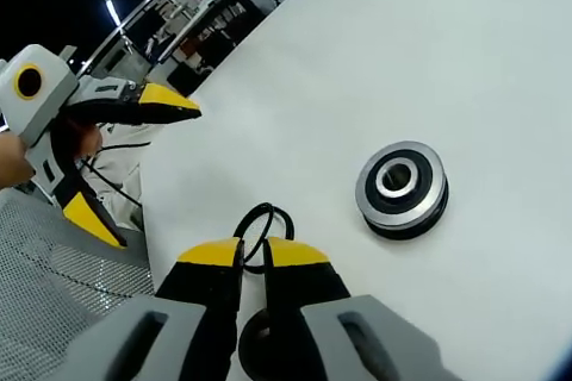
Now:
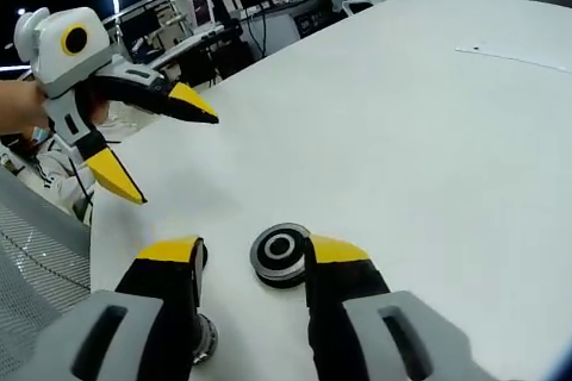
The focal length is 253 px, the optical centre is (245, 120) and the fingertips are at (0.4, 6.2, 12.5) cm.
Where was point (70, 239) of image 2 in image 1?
[125, 254]
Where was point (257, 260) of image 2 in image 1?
[371, 206]
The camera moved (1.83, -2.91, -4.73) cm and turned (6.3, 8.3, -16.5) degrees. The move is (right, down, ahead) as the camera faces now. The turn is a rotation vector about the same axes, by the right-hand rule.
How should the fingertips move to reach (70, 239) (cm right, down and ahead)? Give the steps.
In image 1: (125, 254)
Lens distortion: too large to triangulate
Estimated depth ≈ 23.7 cm
Right of the camera ≈ -22.1 cm
Down from the camera ≈ 15.1 cm
From the fingertips = (right, down, depth) - fingertips = (-22.1, 15.1, 23.7) - (0.4, 6.2, 12.5) = (-22.5, 8.9, 11.2) cm
Would the fingertips close on that exact spot? no
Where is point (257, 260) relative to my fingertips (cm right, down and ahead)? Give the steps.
In image 1: (371, 206)
Lens distortion: too large to triangulate
Estimated depth ≈ 14.1 cm
Right of the camera ≈ 0.8 cm
Down from the camera ≈ 8.7 cm
From the fingertips = (right, down, depth) - fingertips = (0.8, 8.7, 14.1) - (0.4, 6.2, 12.5) = (0.4, 2.5, 1.6) cm
Would the fingertips close on that exact spot? no
